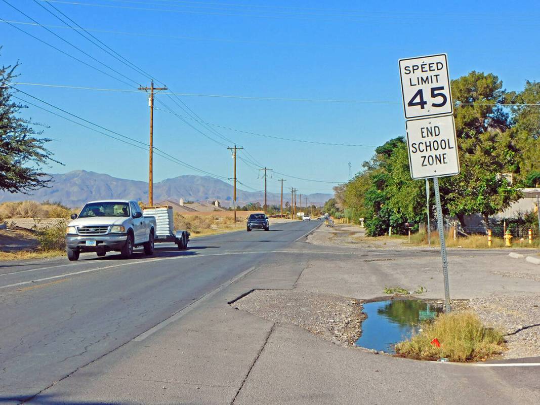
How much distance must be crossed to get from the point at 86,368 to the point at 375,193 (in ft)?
139

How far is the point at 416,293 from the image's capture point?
13914mm

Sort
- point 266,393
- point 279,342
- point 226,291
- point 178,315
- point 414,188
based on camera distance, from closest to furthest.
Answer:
point 266,393 < point 279,342 < point 178,315 < point 226,291 < point 414,188

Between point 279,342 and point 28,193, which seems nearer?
point 279,342

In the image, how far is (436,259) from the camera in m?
22.9

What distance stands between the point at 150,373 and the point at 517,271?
44.3ft

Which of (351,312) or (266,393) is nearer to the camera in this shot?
(266,393)

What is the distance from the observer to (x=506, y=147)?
60.4 meters

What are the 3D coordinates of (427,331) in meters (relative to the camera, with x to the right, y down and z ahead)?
(2.15, 1.77, 8.71)

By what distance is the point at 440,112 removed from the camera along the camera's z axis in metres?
8.95

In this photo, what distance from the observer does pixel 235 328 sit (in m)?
9.66

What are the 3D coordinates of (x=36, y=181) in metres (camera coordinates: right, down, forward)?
(-10.89, -0.98, 29.75)

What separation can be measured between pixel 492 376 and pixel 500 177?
31561 millimetres

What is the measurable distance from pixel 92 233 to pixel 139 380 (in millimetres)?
16122

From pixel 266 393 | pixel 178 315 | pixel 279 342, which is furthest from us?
pixel 178 315

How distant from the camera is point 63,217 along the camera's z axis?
53500mm

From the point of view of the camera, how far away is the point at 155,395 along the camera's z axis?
19.8 ft

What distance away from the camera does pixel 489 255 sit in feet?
80.1

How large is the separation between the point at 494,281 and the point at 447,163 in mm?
7668

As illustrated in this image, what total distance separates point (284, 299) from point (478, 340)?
5.06 meters

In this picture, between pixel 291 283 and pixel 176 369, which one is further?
pixel 291 283

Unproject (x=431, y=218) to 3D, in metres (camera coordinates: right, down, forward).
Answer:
(10.61, 1.04, 41.75)

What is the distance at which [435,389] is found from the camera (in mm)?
6355
